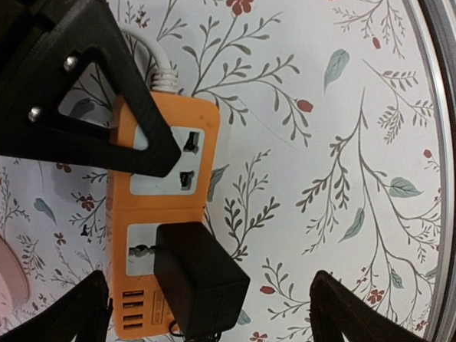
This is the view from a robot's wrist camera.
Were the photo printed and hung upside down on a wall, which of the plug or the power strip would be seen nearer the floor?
the power strip
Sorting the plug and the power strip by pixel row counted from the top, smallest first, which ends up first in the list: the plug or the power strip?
the power strip
